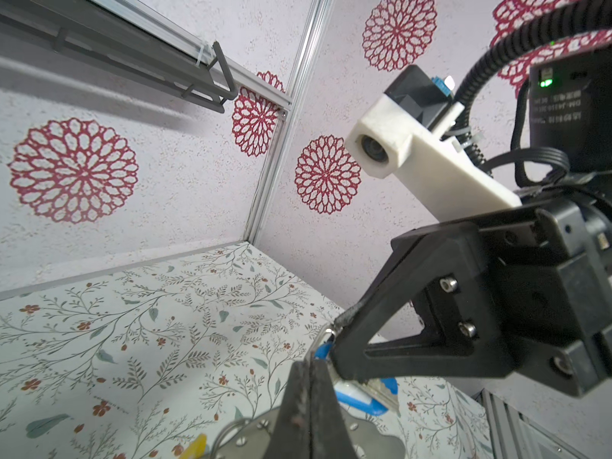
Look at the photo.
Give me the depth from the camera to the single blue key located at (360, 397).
0.128 m
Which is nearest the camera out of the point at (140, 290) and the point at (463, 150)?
the point at (463, 150)
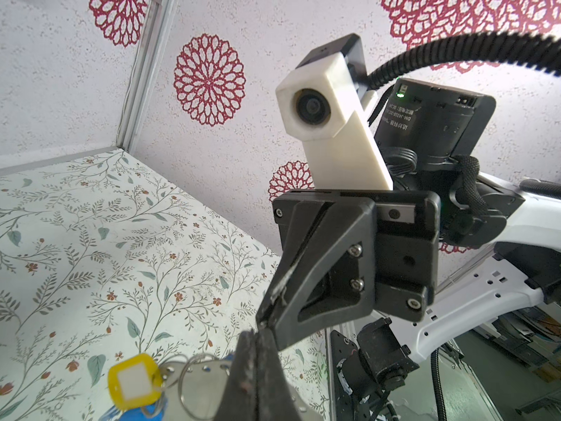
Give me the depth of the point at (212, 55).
0.596 m
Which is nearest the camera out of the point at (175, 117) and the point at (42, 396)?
the point at (42, 396)
